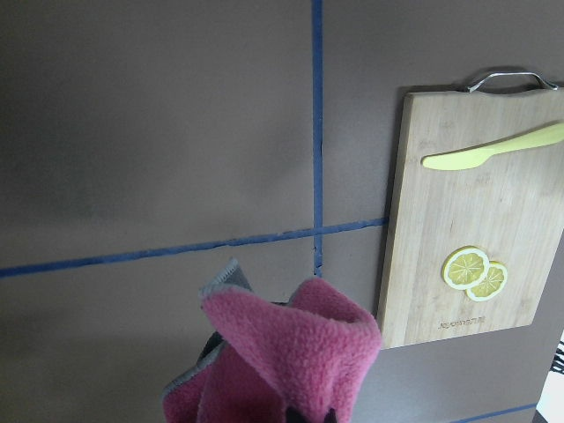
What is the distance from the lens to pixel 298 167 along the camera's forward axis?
1.395ft

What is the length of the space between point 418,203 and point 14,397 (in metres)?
0.51

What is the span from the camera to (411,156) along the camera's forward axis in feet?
1.42

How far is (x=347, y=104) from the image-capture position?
0.41m

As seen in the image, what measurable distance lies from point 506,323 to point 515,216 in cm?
17.5

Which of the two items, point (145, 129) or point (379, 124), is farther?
point (379, 124)

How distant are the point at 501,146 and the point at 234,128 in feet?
0.95

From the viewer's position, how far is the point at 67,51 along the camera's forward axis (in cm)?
33.7

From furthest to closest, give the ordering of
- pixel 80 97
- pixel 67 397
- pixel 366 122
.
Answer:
pixel 67 397
pixel 366 122
pixel 80 97

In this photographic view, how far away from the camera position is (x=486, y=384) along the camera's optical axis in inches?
25.54

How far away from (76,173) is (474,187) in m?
0.42

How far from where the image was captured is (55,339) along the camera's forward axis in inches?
17.52

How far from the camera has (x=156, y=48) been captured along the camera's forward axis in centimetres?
35.1

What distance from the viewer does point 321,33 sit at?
37.6 centimetres

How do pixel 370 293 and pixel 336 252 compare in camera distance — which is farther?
pixel 370 293

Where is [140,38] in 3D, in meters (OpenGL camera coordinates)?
(-0.120, 0.148, -0.346)

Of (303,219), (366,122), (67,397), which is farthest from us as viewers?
(67,397)

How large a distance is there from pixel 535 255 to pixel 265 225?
0.36 m

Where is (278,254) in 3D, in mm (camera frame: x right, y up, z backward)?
(-5, -46, -463)

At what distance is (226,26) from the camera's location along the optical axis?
14.02 inches

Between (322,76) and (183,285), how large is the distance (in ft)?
0.87

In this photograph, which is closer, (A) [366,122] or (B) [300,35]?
(B) [300,35]

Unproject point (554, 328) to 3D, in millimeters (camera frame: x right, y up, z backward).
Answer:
(419, -176, -628)
